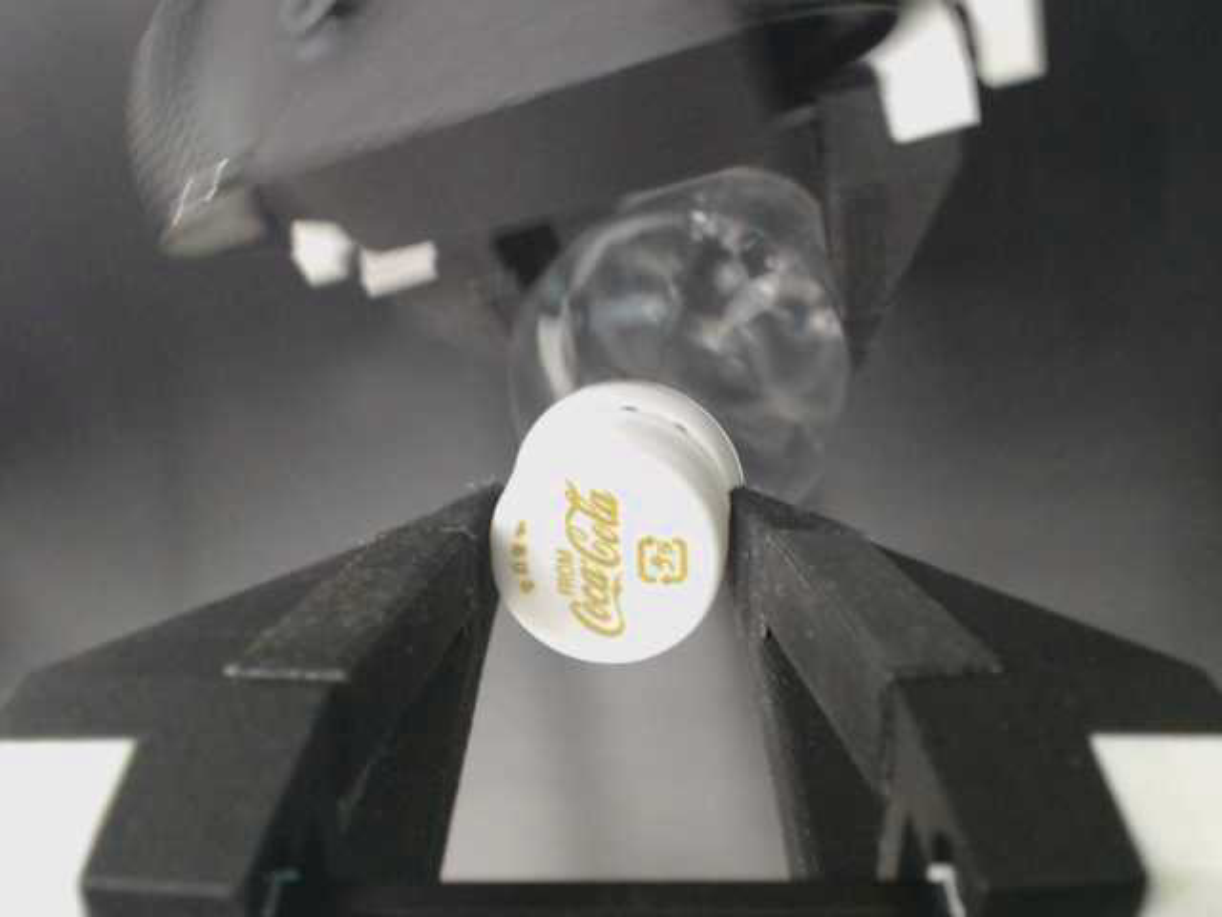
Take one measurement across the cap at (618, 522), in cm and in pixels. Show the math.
Physical size ~ 2.9 cm
Edges: (498, 500), (727, 543)
Apparent size = sqrt((727 - 498)**2 + (543 - 500)**2) = 233 px
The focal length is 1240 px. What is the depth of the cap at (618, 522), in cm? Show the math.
Distance = focal length * physical size / apparent size = 1240 * 2.9 / 233 = 15.4 cm
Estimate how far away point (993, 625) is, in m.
0.098
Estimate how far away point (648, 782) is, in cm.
39.7
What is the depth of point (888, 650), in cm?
9.4
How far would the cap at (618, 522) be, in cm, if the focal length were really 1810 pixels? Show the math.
Distance = focal length * physical size / apparent size = 1810 * 2.9 / 233 = 22.5 cm
